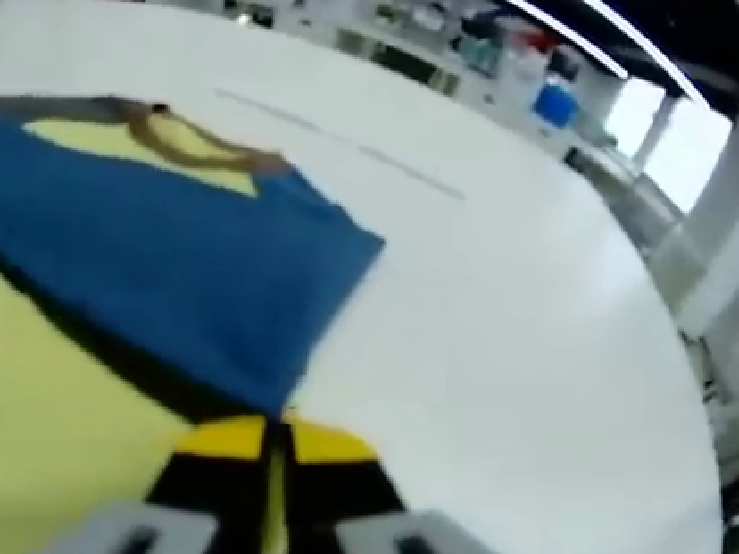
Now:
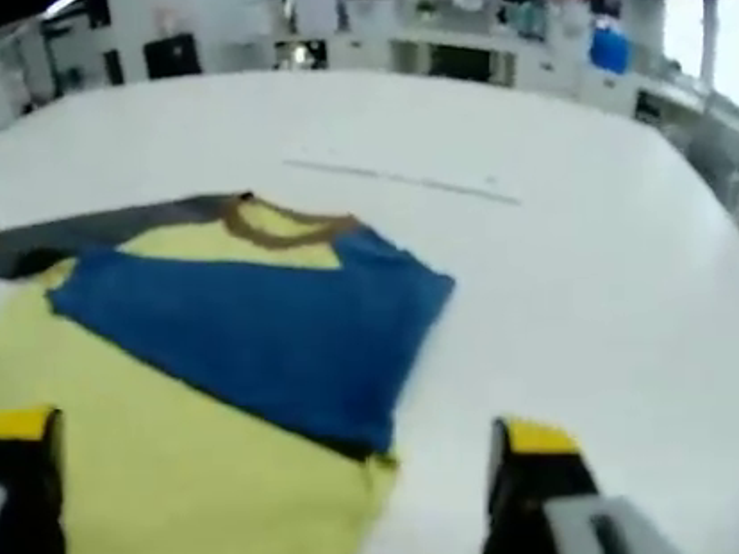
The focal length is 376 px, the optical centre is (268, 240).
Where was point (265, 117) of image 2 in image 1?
[200, 48]
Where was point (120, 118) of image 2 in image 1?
[54, 21]
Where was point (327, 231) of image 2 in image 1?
[248, 162]
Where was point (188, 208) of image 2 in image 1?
[93, 106]
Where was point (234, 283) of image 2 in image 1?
[125, 185]
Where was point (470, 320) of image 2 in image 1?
[402, 293]
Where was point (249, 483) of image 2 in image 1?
[99, 455]
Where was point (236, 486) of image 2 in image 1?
[80, 457]
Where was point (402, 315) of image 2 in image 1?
[326, 266]
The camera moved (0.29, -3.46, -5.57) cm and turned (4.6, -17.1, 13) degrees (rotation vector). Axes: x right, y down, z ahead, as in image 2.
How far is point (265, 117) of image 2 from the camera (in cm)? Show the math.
Same point in image 1: (200, 48)
Lens distortion: too large to triangulate
Depth by eye: about 65.7 cm
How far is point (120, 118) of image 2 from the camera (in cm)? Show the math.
Same point in image 1: (54, 21)
Lens distortion: too large to triangulate
Depth by eye: about 85.2 cm
